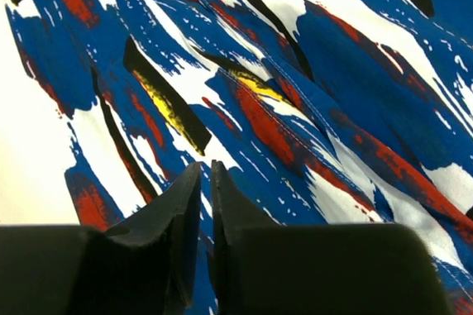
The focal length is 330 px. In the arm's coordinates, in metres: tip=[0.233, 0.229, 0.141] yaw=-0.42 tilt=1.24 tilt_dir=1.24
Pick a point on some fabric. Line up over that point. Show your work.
Fabric: at (322, 50)
Spot straight below the gripper: (248, 200)
Offset right in the image ~ 0.068 m
Offset up in the image ~ 0.111 m
Image right, in the arm's axes = (cos(yaw), sin(yaw)) = (cos(-0.42), sin(-0.42)) = (0.913, -0.408)
Image up, in the arm's axes = (-sin(yaw), cos(yaw)) = (0.408, 0.913)
Move = offset right * image right + offset up * image up = 0.068 * (0.913, -0.408) + 0.111 * (0.408, 0.913) = (0.107, 0.074) m
Goal = tip + move = (0.233, 0.229) + (0.107, 0.074) = (0.340, 0.303) m
Length of the move = sqrt(0.107**2 + 0.074**2) = 0.130 m
Lined up before the move (within 0.02 m)? 0.130 >= 0.02, so no
